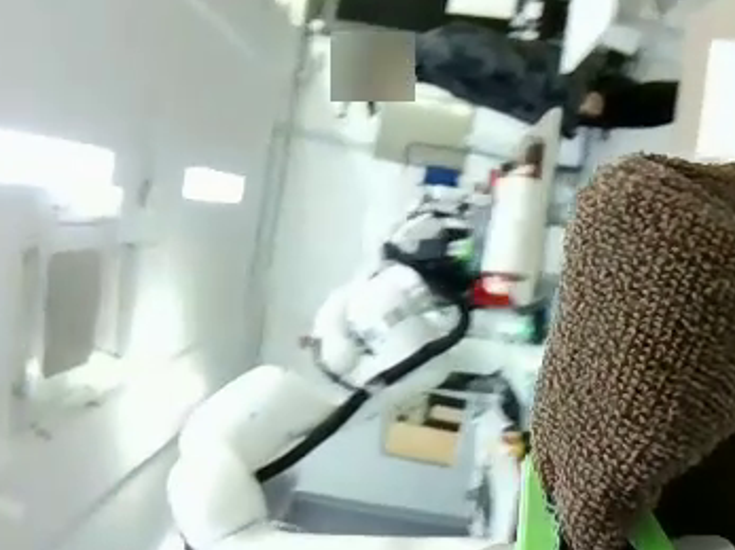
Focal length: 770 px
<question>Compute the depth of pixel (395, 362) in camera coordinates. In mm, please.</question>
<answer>1083 mm</answer>
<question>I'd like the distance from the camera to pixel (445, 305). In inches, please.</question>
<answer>41.0 in</answer>
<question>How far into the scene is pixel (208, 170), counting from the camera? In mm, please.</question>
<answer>4460 mm</answer>
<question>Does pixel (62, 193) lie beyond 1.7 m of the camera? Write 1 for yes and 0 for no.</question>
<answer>1</answer>
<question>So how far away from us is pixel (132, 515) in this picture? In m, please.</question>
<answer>3.820 m</answer>
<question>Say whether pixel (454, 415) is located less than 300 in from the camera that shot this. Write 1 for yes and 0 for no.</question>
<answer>1</answer>
